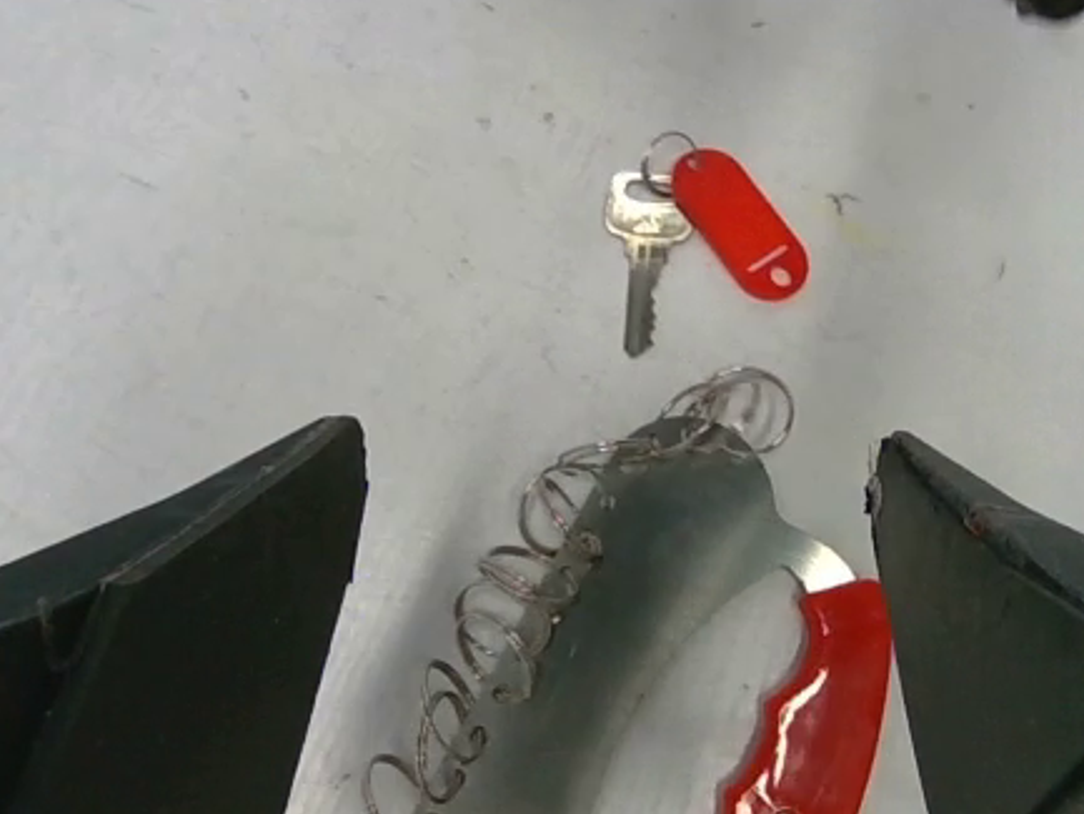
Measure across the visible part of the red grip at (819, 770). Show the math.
True size ~ 2.7 cm
Edges: (758, 744), (864, 789)
Size in the image = sqrt((864 - 758)**2 + (789 - 744)**2) = 115 px
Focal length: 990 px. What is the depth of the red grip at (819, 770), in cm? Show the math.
Distance from the camera = focal length * true size / size in the image = 990 * 2.7 / 115 = 23.2 cm
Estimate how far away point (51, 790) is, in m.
0.073
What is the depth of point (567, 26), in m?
0.285
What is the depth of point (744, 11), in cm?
29.6
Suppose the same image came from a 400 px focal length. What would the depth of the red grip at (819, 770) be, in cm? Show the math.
Distance from the camera = focal length * true size / size in the image = 400 * 2.7 / 115 = 9.4 cm
